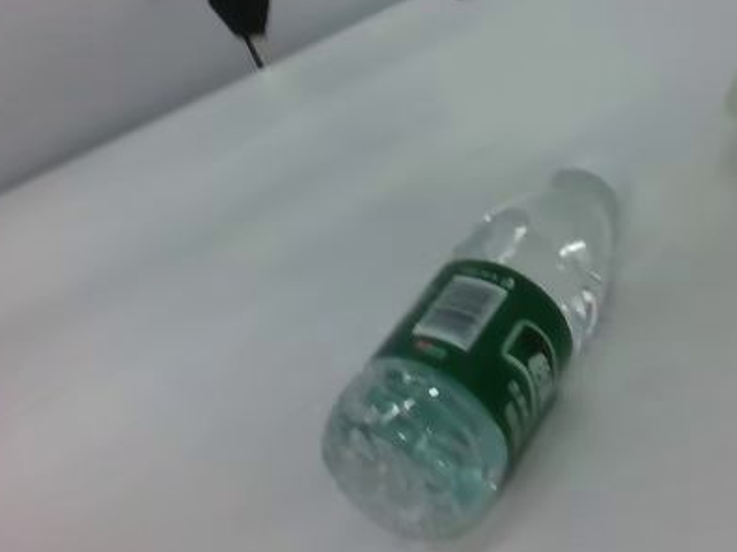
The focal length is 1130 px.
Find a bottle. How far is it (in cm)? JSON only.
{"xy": [428, 433], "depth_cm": 35.0}
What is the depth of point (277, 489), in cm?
42.9
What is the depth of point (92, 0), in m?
0.80
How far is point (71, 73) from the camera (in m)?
0.81
